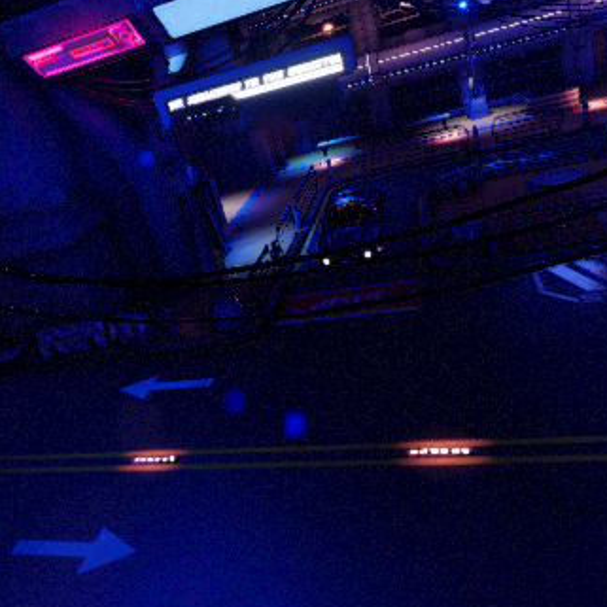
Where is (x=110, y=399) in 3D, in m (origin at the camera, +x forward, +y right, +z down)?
(16.62, -5.52, 2.71)

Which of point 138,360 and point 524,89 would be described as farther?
point 524,89

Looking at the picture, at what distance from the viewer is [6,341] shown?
70.7 feet

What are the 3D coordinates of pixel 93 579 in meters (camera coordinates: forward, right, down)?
(10.99, -3.93, 5.09)

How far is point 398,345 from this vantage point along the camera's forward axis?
16.0 meters

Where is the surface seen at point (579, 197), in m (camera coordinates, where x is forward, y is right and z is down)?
(21.21, 8.75, -3.52)

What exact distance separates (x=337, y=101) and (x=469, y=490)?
30.3ft

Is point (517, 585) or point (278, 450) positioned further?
point (278, 450)

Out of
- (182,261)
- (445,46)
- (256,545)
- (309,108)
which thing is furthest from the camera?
(445,46)

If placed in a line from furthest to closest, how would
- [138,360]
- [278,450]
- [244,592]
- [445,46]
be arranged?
[445,46], [138,360], [278,450], [244,592]

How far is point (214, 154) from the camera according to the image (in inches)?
1341

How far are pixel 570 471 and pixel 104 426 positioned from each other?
10.6m

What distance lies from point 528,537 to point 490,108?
98.2 feet

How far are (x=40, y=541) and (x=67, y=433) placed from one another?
3813 mm

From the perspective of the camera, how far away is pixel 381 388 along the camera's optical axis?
1446 centimetres

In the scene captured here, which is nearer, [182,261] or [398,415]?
[398,415]

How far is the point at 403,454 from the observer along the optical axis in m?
12.4

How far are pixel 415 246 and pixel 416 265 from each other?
1.56 meters

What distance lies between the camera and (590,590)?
9279 millimetres

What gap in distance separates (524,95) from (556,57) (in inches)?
91.1

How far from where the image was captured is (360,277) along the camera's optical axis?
20116mm

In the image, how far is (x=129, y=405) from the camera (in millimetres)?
16139

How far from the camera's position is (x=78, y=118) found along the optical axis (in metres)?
19.2
